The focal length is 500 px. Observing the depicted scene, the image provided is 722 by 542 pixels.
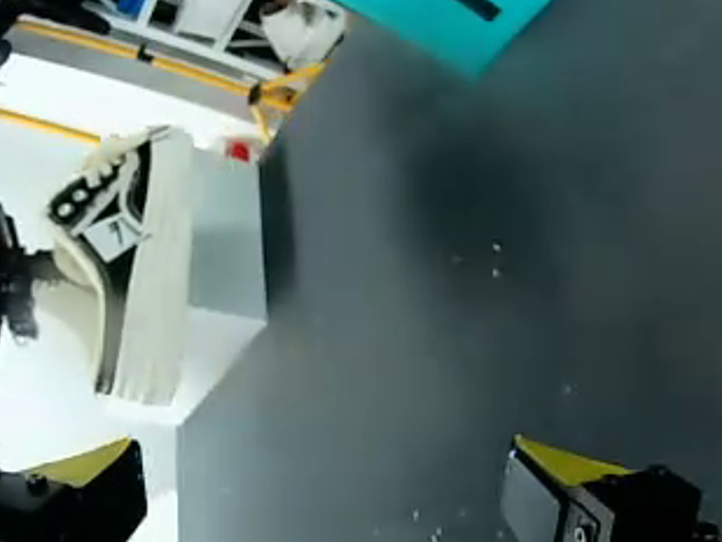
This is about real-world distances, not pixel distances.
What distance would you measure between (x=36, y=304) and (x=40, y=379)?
1.336 meters

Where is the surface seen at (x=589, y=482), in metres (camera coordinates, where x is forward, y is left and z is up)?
(0.075, -0.041, -0.037)

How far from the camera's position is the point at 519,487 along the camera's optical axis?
3.85 inches

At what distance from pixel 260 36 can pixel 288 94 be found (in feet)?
1.667

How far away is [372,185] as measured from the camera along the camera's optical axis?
0.459 meters

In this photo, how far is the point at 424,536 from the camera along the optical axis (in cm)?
29.7

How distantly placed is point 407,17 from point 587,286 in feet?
0.705

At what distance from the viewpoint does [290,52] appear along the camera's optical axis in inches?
95.78

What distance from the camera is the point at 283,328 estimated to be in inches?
21.52

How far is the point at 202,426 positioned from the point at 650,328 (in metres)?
0.668

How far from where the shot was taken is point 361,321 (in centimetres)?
42.3

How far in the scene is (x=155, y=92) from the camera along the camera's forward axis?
82.50 inches

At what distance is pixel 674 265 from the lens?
20.7cm

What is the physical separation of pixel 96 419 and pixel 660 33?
1721 mm

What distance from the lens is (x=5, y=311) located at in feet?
1.018

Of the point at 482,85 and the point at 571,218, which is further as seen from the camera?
the point at 482,85

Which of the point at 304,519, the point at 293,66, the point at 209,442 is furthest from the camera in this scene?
the point at 293,66

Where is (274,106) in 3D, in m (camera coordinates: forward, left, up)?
(2.300, 0.415, 0.809)

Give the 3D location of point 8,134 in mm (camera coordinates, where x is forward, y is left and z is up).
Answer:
(1630, 1470, 585)

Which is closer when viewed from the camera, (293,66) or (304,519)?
(304,519)

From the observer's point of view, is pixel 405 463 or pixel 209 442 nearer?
pixel 405 463

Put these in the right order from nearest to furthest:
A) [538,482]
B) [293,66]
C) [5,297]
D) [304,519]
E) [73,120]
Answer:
[538,482] → [5,297] → [304,519] → [73,120] → [293,66]

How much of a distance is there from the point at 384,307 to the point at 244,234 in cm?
31.5
